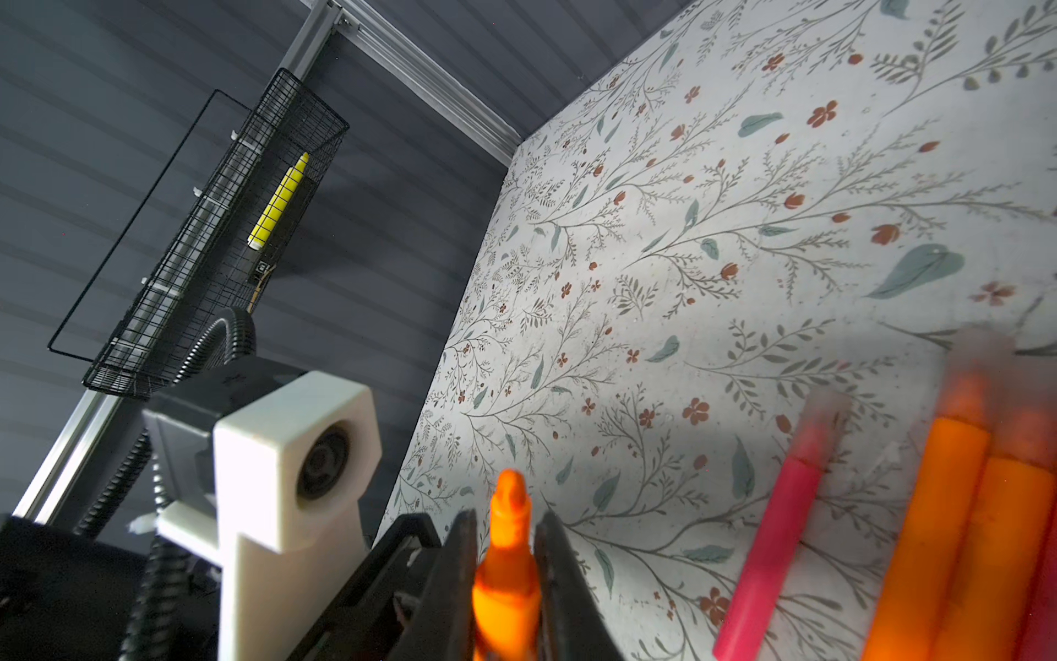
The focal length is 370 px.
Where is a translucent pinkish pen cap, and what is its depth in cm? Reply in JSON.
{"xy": [823, 416], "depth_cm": 17.3}
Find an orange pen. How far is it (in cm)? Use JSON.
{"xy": [911, 600], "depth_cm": 13.2}
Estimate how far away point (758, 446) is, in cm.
20.0
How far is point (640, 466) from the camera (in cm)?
25.0
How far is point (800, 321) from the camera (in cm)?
20.6
